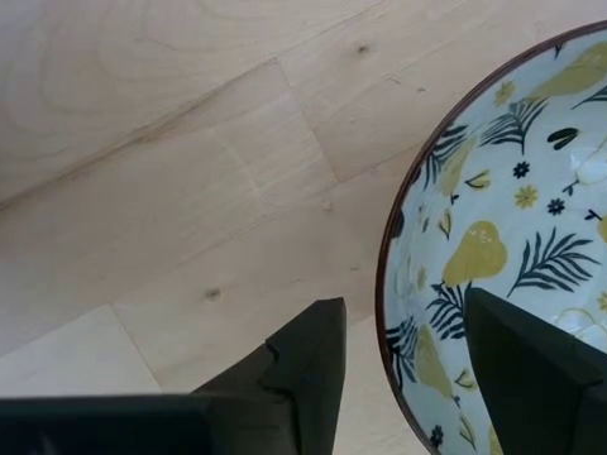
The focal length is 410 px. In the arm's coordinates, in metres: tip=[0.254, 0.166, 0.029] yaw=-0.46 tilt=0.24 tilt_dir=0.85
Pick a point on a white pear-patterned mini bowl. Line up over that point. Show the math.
White pear-patterned mini bowl: at (588, 240)
Going straight down, the gripper lands at: (383, 268)
Gap right in the picture ≈ 0.068 m
Gap up in the picture ≈ 0.013 m
Picture right, in the arm's axes = (cos(yaw), sin(yaw)) = (cos(-0.46), sin(-0.46)) = (0.896, -0.444)
Picture up, in the arm's axes = (-sin(yaw), cos(yaw)) = (0.444, 0.896)
Move = gap right * picture right + gap up * picture up = 0.068 * (0.896, -0.444) + 0.013 * (0.444, 0.896) = (0.067, -0.019) m
Goal = tip + move = (0.254, 0.166) + (0.067, -0.019) = (0.321, 0.147) m
Length of the move = sqrt(0.067^2 + (-0.019)^2) = 0.070 m
Lined up to begin with (within 0.02 m)? 0.070 >= 0.02, so no
